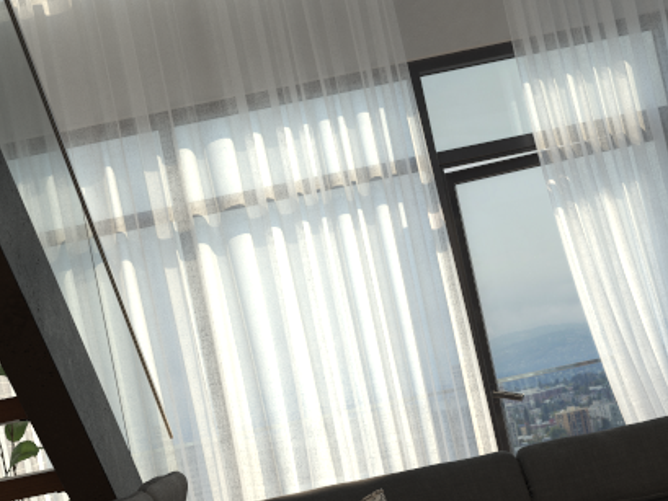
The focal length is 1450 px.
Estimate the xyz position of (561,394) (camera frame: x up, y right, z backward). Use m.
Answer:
(-0.68, 1.07, -6.85)

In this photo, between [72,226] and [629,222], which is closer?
[72,226]

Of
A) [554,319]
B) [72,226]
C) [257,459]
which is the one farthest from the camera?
[554,319]

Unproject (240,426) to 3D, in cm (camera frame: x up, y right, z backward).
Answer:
(-79, -42, -648)

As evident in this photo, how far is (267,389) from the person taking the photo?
651cm

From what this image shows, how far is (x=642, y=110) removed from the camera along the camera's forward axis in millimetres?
6552

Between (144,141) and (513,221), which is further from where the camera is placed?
(513,221)

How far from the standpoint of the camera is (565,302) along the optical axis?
6869 mm

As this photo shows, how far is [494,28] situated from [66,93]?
6.49 feet

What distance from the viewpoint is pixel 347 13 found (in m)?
6.67

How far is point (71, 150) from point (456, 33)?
1.85m

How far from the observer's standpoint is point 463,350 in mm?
6412

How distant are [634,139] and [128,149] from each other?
7.48ft

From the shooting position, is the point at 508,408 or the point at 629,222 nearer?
the point at 629,222

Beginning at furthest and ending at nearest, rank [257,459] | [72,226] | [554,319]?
[554,319]
[257,459]
[72,226]

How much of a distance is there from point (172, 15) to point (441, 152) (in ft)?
4.54

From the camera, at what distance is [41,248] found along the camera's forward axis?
2.96 meters

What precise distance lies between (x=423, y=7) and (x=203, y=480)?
2.39 m

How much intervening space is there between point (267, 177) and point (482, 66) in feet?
3.81

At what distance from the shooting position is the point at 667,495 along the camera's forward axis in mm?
4739

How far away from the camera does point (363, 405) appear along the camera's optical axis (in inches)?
257

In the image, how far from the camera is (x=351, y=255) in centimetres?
659

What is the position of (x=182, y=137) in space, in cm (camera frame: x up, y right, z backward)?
(51, -69, -663)
